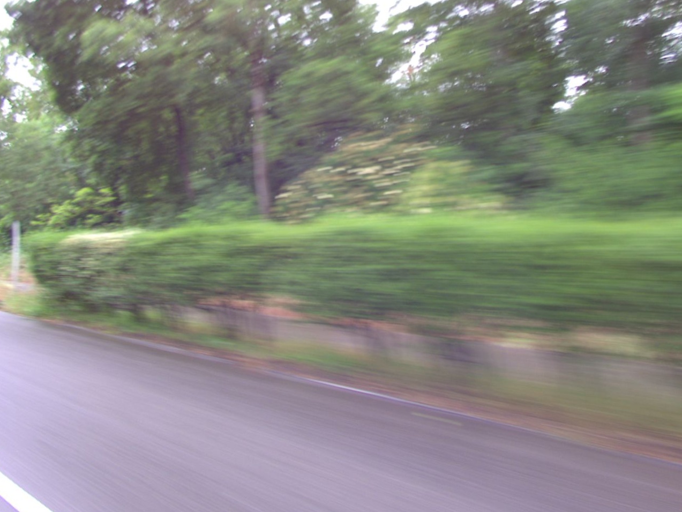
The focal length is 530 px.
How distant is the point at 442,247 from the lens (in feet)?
16.5

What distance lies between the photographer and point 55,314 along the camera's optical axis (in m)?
11.3

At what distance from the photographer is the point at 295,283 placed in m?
6.30

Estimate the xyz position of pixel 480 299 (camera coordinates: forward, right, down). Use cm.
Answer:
(475, 123, 37)

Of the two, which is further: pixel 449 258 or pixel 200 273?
pixel 200 273

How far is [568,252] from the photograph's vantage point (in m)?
4.31

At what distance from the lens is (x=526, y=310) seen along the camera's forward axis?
15.0 ft

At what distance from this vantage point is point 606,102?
11.0m

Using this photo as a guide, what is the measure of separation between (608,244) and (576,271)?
1.51 feet

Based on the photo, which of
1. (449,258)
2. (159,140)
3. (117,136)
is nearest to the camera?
(449,258)

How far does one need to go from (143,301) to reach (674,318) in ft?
24.8

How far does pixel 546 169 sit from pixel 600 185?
59.6 inches

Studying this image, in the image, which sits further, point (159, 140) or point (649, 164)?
point (159, 140)

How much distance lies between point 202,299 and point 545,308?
17.4ft

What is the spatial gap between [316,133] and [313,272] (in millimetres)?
8822

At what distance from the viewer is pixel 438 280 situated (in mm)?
5034

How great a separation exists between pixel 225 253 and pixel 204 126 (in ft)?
72.3

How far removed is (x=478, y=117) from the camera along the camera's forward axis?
14.6 meters

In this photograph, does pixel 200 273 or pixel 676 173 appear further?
pixel 676 173

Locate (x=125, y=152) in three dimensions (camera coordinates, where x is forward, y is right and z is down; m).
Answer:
(19.30, -7.88, -3.68)

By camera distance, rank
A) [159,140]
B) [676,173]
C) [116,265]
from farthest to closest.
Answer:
[159,140], [676,173], [116,265]

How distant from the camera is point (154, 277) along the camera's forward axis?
8.37m

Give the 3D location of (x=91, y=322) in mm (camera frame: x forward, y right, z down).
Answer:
(10325, -4791, 1233)
